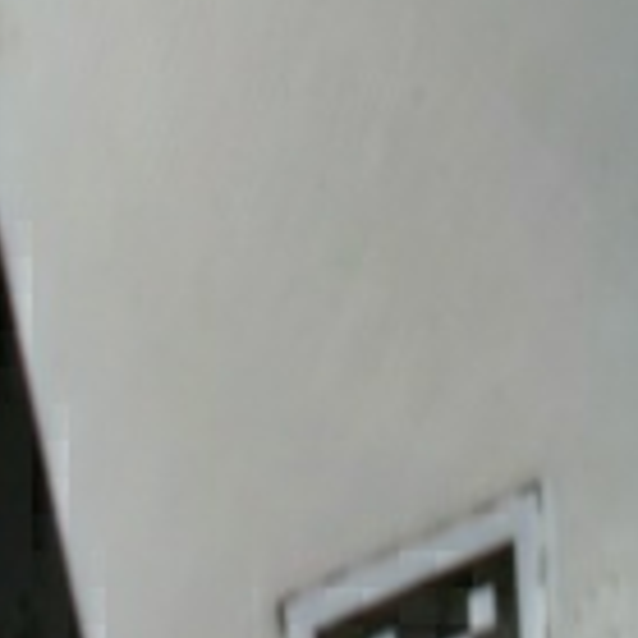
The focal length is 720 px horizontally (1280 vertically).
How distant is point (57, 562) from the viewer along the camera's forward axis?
271 mm

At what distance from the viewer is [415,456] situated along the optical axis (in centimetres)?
6.2

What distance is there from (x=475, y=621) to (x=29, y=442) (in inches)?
8.80

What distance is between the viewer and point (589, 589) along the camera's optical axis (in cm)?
6.8

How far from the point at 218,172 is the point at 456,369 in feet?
0.071

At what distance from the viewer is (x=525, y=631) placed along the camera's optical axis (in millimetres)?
68

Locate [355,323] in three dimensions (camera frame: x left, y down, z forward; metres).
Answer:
(-0.003, 0.000, 0.059)

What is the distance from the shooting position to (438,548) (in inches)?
2.55

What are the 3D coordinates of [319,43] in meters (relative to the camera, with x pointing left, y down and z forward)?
(0.000, -0.011, 0.053)

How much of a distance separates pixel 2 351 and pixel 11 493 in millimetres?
31

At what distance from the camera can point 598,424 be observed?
63 millimetres

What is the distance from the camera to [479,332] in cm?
6.0

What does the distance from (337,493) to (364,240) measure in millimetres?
13

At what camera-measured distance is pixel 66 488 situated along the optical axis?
0.060 meters

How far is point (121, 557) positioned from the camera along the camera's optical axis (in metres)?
0.063

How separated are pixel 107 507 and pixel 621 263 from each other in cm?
4.4

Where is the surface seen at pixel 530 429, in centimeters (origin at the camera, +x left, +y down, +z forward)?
(-1.8, 0.5, 6.2)
